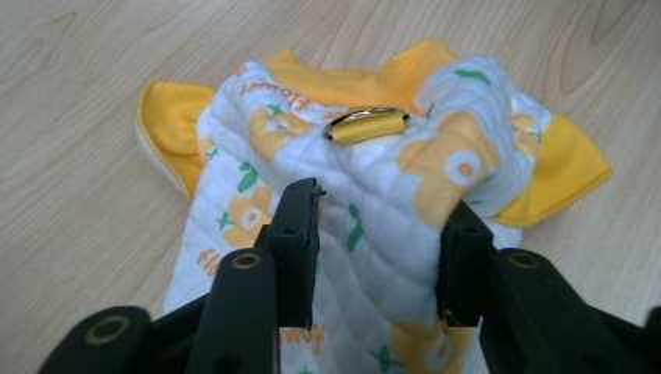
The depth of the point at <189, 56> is 20.0 centimetres.
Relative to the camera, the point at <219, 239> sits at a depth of 13.8 centimetres.
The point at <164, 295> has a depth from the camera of 16.4 centimetres.
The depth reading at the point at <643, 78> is 18.9 centimetres.
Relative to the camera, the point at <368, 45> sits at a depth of 19.9 centimetres.
